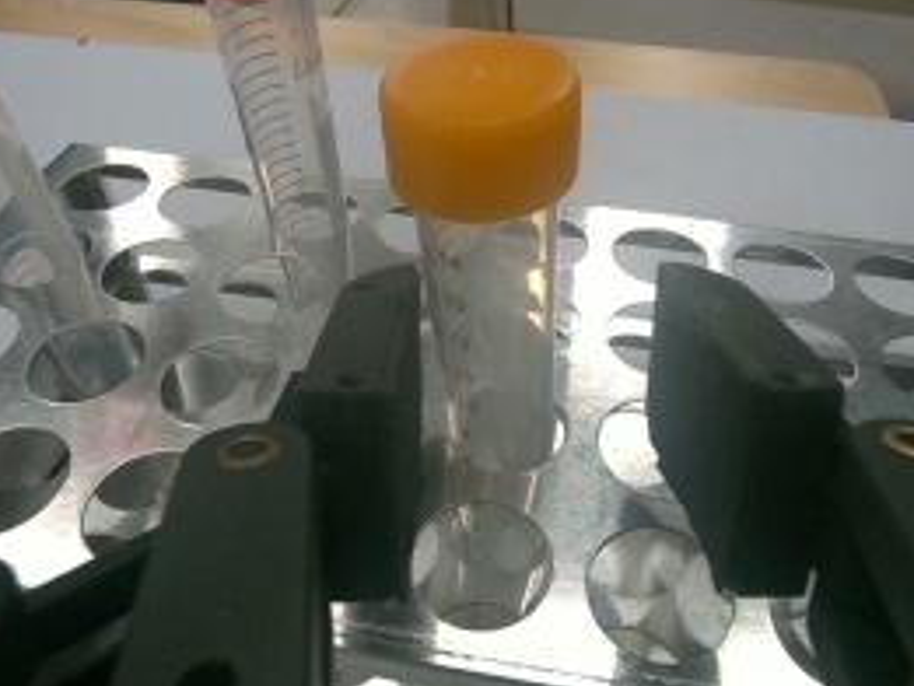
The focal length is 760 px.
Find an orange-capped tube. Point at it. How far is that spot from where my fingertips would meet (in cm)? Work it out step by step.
Where the fingertips would meet: at (542, 394), depth ≈ 11.2 cm
Orange-capped tube: at (481, 96), depth ≈ 7.3 cm
Ahead = object depth − fingertip depth = 7.3 − 11.2 = -3.9 cm
Right of the fingertips ≈ -0.9 cm
Down from the fingertips ≈ -3.2 cm
Straight-line distance = √(ahead² + right² + down²) = √((-3.9)² + (-0.9)² + (-3.2)²) = 5.1 cm
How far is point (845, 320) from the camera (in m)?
0.127
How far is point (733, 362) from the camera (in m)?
0.077
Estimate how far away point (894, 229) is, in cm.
27.6
